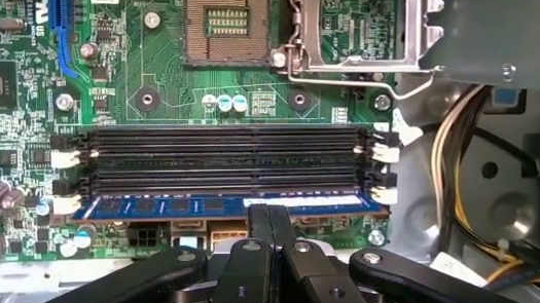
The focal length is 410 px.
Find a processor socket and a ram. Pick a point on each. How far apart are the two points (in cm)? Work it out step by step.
Processor socket: pixel (223, 22), depth ≈ 19.7 cm
Ram: pixel (176, 205), depth ≈ 18.0 cm
Offset across the image ≈ 8.7 cm
Depth offset = 19.7 − 18.0 = 1.7 cm
Straight-line distance = √(offset across the image² + depth offset²) = √(8.7² + 1.7²) = 8.9 cm
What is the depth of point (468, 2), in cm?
16.5
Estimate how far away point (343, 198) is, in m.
0.189
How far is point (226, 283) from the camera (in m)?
0.091
